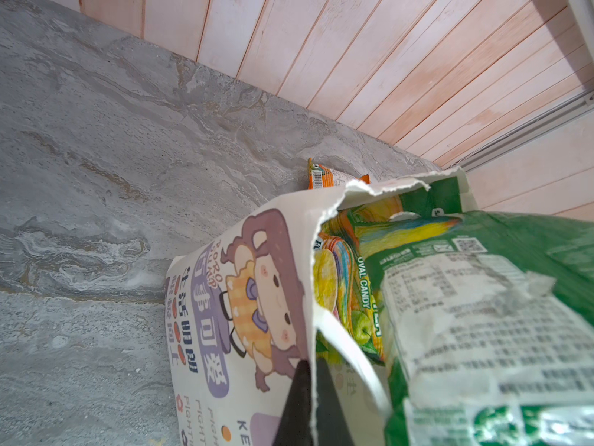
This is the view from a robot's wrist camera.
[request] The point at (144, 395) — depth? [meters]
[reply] 0.253 m.
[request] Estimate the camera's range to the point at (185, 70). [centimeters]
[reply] 39.6 cm.
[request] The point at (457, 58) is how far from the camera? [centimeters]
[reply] 44.3 cm.
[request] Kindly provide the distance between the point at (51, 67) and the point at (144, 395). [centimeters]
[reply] 35.5 cm.
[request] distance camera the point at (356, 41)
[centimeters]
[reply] 40.2 cm.
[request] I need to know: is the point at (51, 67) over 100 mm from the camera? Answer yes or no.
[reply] Yes.
